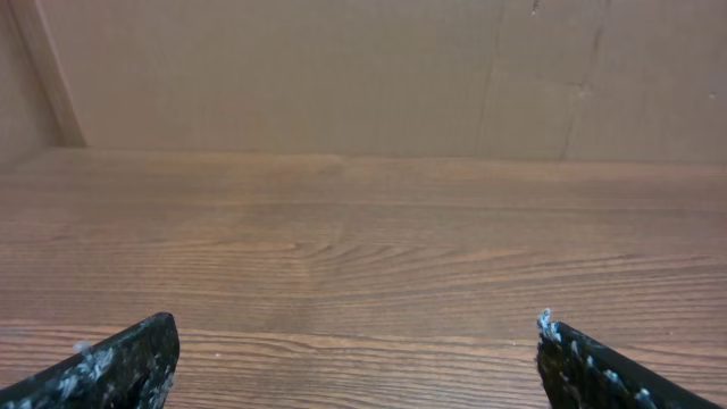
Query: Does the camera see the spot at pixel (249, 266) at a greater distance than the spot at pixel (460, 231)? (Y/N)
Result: N
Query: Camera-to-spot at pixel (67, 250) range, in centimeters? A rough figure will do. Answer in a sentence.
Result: The distance from the camera to the spot at pixel (67, 250) is 39 cm.
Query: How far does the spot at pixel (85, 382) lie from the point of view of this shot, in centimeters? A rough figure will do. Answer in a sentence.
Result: The camera depth at the spot at pixel (85, 382) is 6 cm.
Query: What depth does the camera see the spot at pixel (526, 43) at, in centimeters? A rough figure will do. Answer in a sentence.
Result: The camera's distance to the spot at pixel (526, 43) comes out to 53 cm.
